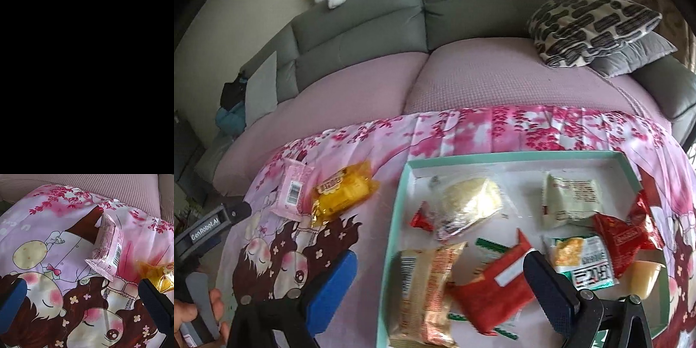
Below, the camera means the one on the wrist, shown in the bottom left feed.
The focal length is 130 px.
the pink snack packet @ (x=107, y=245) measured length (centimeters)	8.5
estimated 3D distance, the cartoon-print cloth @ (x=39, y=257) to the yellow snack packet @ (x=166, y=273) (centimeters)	21.4
